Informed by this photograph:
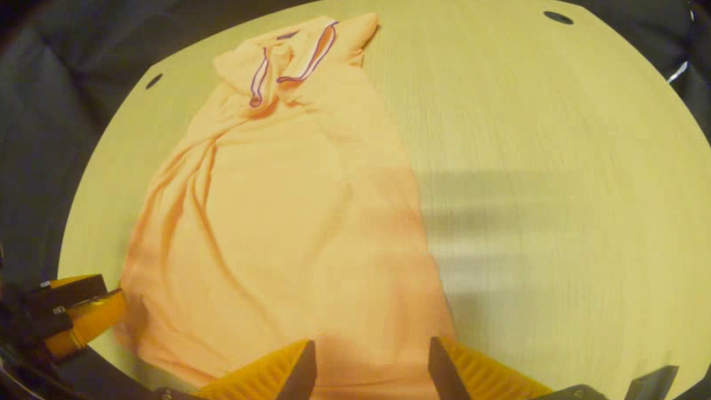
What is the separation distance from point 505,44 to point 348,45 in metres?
0.19

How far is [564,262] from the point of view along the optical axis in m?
0.15

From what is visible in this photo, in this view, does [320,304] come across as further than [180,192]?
No

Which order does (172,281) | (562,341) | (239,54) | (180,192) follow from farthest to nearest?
(239,54)
(180,192)
(172,281)
(562,341)

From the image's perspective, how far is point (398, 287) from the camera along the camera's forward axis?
16.9 cm

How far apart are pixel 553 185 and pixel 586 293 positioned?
0.09 metres

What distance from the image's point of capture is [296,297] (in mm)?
181

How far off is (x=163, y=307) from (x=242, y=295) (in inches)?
3.82

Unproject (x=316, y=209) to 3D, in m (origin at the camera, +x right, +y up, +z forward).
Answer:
(-0.028, -0.008, 0.205)

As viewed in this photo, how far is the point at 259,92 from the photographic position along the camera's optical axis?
0.879ft

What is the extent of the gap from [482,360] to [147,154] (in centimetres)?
45.5

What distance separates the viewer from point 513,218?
0.560 ft

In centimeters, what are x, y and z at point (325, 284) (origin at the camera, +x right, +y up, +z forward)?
(-2.1, -6.4, 18.1)

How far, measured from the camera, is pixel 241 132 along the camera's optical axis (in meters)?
0.27

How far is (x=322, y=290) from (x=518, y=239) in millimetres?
137

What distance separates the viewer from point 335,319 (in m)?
0.17

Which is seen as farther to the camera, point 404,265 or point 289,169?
point 289,169

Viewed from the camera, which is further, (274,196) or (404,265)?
(274,196)

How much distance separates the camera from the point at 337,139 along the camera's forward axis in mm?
229

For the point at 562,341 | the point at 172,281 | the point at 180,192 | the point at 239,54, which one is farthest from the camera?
the point at 239,54

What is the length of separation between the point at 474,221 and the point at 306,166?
13.7 cm

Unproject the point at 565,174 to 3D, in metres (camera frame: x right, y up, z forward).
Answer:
(0.159, 0.026, 0.171)

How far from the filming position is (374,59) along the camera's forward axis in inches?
11.26
